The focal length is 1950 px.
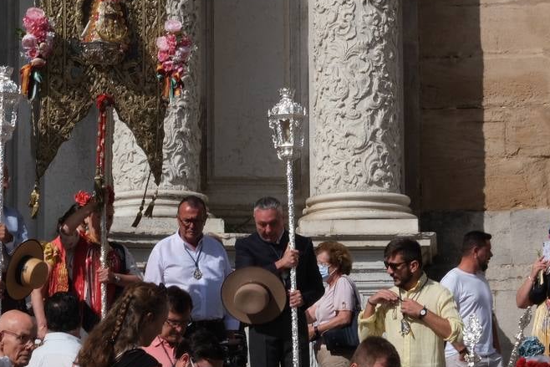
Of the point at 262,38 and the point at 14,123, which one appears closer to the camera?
the point at 14,123

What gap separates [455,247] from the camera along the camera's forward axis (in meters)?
15.6

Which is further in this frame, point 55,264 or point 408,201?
point 408,201

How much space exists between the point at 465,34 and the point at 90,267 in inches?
199

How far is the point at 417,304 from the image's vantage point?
36.8 feet

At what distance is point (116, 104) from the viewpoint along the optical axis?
12.8m

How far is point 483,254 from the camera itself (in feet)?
41.0

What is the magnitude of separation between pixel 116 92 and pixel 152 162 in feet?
2.13

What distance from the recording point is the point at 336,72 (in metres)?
15.1

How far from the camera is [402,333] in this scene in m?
11.3

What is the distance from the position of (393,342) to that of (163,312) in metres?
3.27

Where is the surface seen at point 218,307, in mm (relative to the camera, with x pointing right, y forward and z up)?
(-358, 12330, -783)

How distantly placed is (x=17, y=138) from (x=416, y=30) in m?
3.37

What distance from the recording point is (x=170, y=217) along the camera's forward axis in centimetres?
1465

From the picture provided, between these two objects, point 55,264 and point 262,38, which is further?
point 262,38

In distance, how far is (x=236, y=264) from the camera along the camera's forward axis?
12344 mm

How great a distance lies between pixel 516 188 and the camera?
15.7 m

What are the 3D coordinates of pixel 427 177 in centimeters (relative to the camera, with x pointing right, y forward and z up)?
(124, 1589, 5)

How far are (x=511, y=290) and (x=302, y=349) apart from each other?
3.80 meters

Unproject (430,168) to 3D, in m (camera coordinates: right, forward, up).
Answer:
(1.26, 15.90, 0.12)

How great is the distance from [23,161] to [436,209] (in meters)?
3.36
